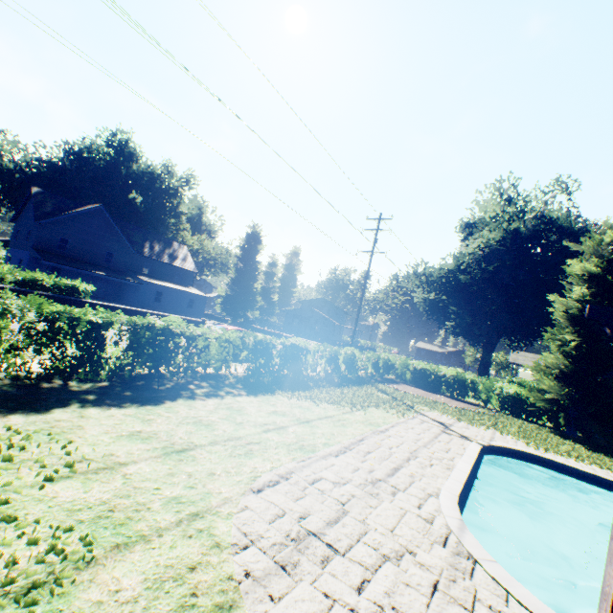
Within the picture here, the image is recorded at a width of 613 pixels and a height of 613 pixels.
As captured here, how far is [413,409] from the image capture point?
14078 mm

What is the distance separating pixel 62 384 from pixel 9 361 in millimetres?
1217

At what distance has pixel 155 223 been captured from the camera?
54.1 metres

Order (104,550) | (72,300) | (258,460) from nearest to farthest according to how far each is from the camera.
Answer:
(104,550) → (258,460) → (72,300)

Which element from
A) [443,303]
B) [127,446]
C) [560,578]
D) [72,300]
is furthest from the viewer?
[443,303]

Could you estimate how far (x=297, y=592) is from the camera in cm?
307

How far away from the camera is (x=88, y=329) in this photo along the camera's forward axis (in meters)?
7.18

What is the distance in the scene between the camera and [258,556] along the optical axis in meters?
3.40

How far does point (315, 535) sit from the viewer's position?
13.0ft

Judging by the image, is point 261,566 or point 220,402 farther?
point 220,402

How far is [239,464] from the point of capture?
5.37 metres

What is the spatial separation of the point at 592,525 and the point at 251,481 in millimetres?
12310

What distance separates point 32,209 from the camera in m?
36.5

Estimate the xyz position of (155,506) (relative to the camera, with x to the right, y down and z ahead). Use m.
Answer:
(-1.88, 2.49, 3.83)

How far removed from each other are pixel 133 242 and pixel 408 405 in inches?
1704

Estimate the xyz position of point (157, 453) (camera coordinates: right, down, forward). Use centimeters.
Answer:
(-246, 243, 507)

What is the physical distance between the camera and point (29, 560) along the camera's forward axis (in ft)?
8.95

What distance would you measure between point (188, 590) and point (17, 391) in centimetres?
585

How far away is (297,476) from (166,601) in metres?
2.95

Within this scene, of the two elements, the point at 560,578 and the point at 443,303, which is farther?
the point at 443,303

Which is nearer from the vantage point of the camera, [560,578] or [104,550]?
[104,550]

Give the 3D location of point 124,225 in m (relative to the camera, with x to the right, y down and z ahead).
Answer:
(-26.48, -11.81, 44.72)

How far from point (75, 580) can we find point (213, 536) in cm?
131
